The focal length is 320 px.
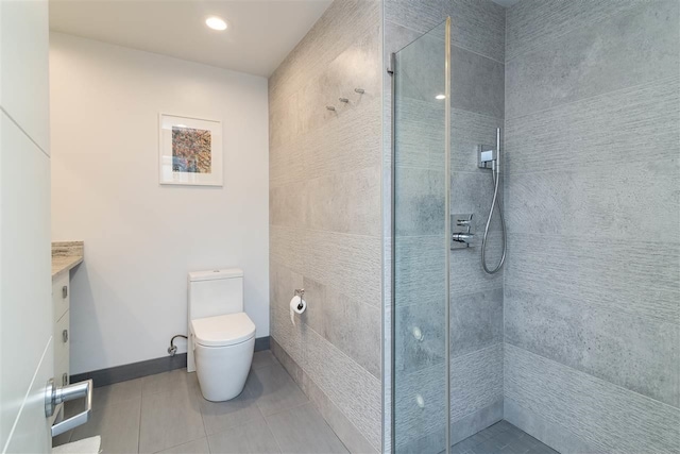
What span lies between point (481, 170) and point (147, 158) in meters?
2.43

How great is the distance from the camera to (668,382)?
135 centimetres

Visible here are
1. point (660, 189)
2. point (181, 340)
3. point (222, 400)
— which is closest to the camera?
point (660, 189)

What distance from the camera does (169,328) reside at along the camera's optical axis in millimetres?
2594

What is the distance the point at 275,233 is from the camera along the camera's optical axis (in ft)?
9.21

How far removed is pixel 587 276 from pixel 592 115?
81cm

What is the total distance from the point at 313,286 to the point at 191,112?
177 centimetres

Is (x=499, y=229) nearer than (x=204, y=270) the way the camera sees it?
Yes

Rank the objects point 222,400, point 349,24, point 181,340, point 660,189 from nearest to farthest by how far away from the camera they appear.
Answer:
1. point 660,189
2. point 349,24
3. point 222,400
4. point 181,340

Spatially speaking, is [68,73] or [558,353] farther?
[68,73]

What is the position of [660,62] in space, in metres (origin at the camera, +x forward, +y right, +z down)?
(1.37, 1.37, -0.71)

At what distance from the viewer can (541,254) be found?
6.02 feet

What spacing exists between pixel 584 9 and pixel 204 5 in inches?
81.6

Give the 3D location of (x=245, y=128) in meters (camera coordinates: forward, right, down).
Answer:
(2.86, -0.84, -0.88)

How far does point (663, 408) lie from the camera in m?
1.36

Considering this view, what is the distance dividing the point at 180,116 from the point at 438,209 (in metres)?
2.26

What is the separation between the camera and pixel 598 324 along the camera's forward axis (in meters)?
1.58

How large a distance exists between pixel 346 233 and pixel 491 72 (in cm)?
131

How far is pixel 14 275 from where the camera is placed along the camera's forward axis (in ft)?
1.21

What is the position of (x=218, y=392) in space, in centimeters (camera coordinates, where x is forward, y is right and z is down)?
(212, -81, 110)

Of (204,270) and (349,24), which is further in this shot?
(204,270)

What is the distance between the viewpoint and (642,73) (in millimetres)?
1427

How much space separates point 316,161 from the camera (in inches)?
82.5
